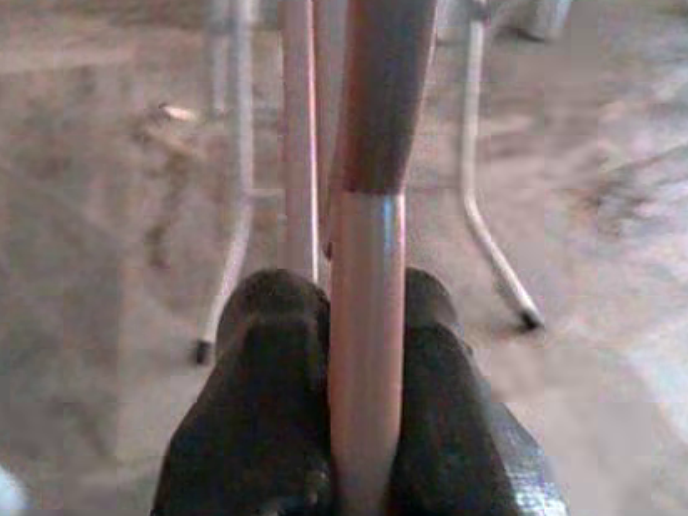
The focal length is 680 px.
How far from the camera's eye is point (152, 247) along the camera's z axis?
3.519 feet

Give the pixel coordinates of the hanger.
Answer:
(366,202)

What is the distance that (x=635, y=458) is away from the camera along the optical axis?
928mm

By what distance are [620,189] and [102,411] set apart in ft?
3.21

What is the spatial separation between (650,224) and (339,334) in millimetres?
1290

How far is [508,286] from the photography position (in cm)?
104.1

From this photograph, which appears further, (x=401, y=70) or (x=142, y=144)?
(x=142, y=144)

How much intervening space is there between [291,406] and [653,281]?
47.08 inches

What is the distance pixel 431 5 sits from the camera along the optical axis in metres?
0.06

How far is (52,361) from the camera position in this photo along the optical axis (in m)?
0.91

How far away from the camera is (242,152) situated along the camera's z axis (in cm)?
93.8

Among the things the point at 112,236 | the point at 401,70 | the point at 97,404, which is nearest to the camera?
the point at 401,70

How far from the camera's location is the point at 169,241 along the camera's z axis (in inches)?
42.71

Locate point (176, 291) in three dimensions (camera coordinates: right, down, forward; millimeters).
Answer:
(-256, 51, 1018)

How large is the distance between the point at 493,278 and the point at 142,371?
56.2cm

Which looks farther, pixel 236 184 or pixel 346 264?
pixel 236 184

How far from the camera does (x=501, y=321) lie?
3.451 feet

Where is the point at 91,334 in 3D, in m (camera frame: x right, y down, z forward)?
(-0.364, 0.110, 0.949)
